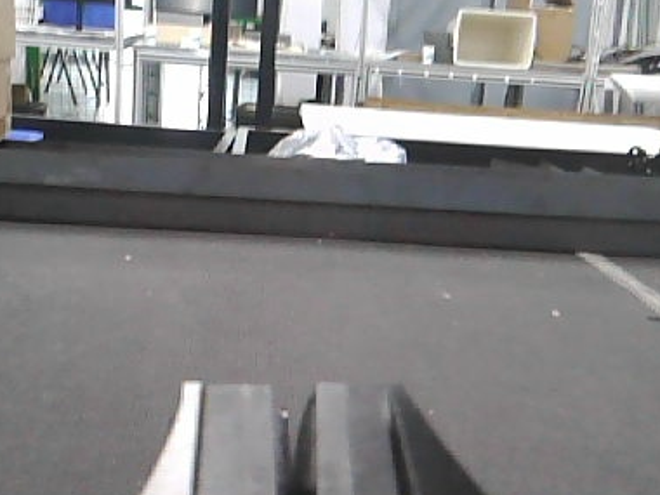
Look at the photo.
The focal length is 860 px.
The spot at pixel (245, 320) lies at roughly 0.683 meters from the camera.
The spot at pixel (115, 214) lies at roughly 0.911 meters from the camera.
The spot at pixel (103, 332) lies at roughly 0.637 meters from the camera.
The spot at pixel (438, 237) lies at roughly 0.937 meters from the camera.
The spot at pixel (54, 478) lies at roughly 0.449 meters from the camera.
